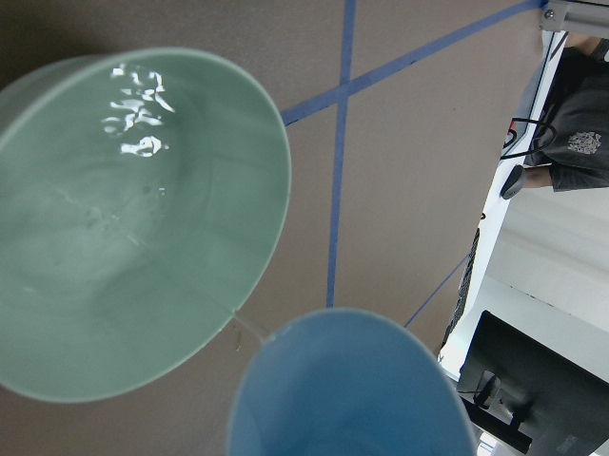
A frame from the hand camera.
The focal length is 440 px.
Depth of the point at (310, 336) from the viewer? Report lengths in mm. Answer in JSON. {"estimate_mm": 166}
distance camera the point at (128, 300)
Report lengths in mm. Answer in JSON. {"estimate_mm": 185}
What's the camera's distance to the point at (481, 75)? Report lengths in mm. Answer in JSON. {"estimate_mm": 438}
